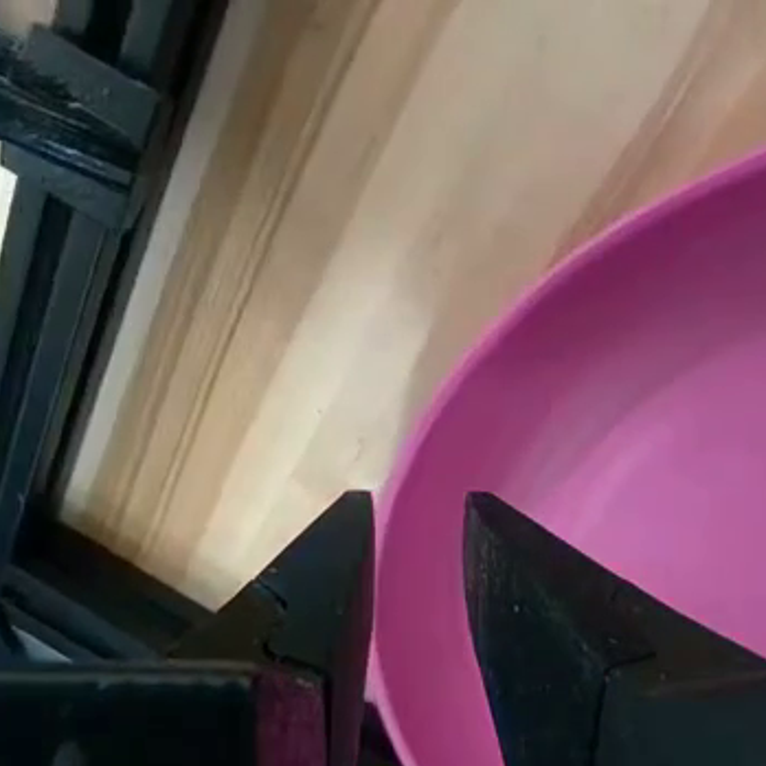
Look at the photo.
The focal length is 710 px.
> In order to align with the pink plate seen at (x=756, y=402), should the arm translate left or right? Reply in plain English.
The pink plate is positioned to the gripper's right.
